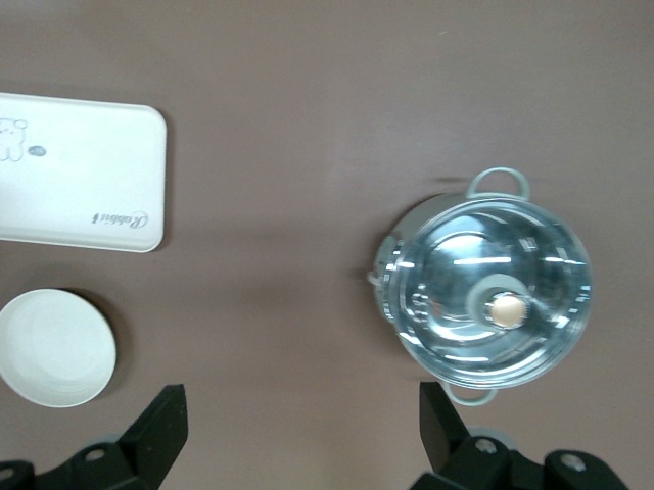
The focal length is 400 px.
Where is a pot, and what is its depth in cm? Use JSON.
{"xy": [485, 307], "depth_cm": 42.8}
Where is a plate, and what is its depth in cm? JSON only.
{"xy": [54, 348], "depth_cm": 64.4}
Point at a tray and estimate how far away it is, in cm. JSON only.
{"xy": [77, 174], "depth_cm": 59.9}
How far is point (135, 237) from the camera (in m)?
0.610
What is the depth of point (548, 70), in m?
0.553
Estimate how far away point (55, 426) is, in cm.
66.8
